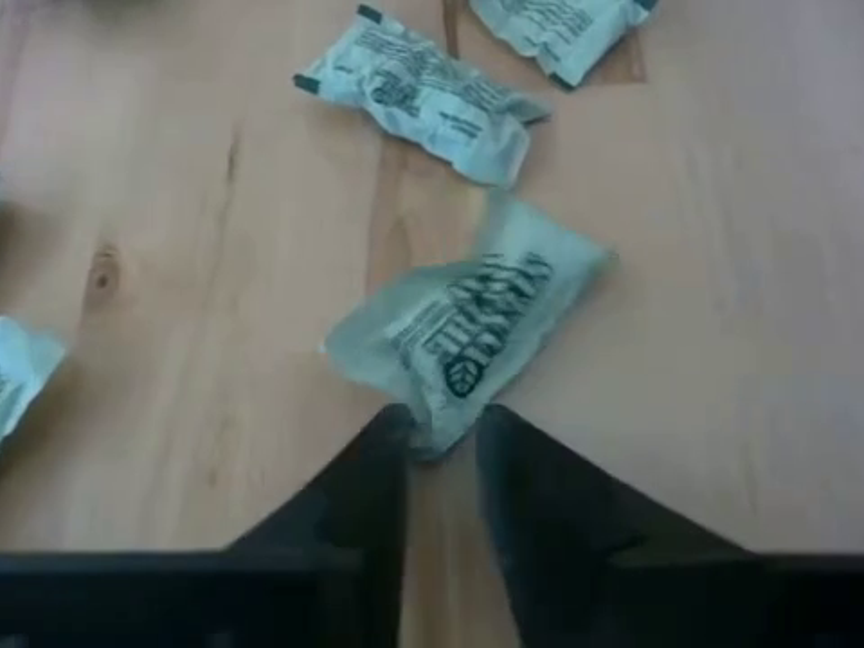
**Along the gripper's axis, how far is the pale green sachet located at (386, 72) ahead of the jaws? Answer in a sentence.**
Looking down the gripper's axis, the fingertips are behind the pale green sachet located at (386, 72) by 4.5 cm.

**How far sideways must you move the gripper to be aligned with the pale green sachet located at (386, 72)? Answer in a sentence.**
I need to move sideways to line up with the pale green sachet located at (386, 72), and the move is 1.2 cm left.

